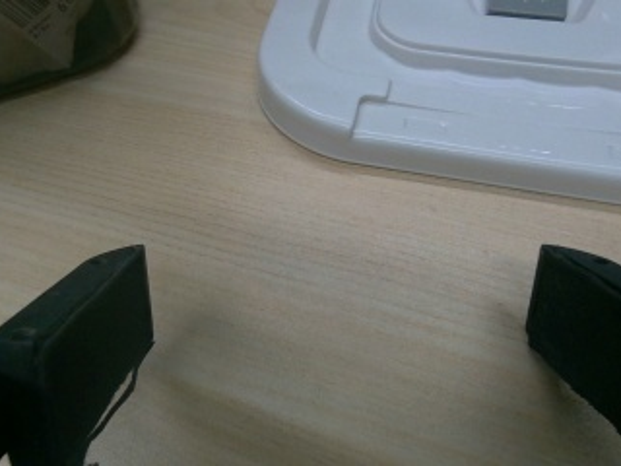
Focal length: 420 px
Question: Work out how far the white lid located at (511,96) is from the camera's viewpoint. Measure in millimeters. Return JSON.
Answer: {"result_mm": 134}

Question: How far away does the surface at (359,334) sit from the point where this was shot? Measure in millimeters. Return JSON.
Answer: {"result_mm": 104}

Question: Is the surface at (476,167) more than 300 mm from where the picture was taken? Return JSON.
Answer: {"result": false}

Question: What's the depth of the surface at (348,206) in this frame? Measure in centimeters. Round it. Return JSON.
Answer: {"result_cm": 12}

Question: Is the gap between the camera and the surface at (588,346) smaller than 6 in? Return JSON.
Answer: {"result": true}

